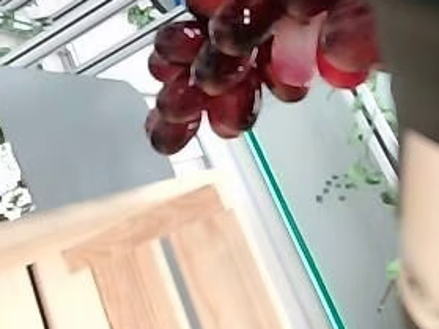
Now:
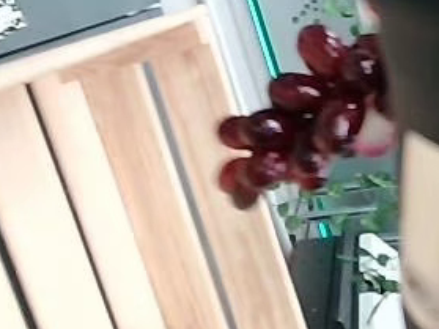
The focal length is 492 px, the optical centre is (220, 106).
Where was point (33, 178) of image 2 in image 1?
out of view
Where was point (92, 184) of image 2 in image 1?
out of view
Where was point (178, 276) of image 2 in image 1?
out of view
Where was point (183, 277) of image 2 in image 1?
out of view
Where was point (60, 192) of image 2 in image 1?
out of view
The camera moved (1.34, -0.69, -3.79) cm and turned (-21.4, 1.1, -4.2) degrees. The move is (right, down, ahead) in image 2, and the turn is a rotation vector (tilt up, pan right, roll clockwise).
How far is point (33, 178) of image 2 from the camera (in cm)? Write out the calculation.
Same point in image 1: out of view, so can't triangulate
Depth ≈ 36.4 cm
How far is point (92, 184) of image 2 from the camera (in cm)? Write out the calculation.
Same point in image 1: out of view, so can't triangulate
Depth ≈ 41.8 cm
